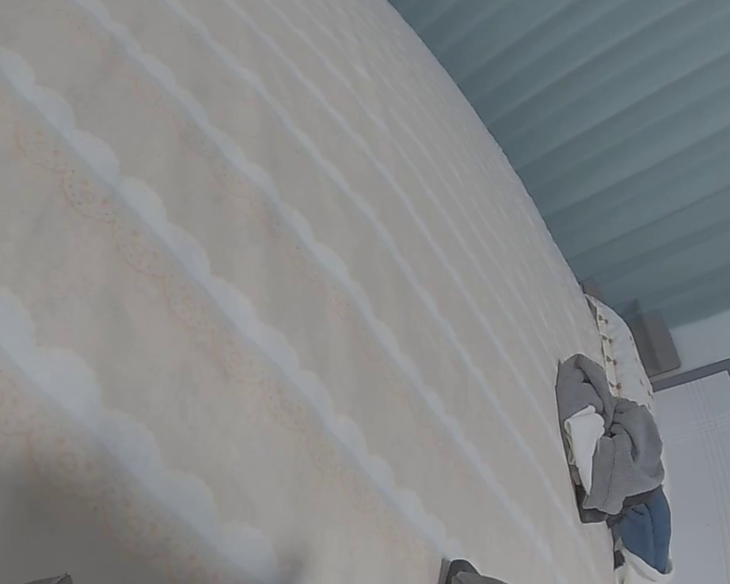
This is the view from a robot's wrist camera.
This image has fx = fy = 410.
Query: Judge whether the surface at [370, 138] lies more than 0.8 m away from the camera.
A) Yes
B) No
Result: B)
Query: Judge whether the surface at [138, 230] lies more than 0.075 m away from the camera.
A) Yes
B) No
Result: A)
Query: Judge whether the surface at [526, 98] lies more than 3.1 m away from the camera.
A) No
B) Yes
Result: A)
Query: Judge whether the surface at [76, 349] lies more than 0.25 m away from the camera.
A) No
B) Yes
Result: A)
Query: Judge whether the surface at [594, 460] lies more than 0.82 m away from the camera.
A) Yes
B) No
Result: B)
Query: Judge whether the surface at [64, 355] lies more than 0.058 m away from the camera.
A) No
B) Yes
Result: B)
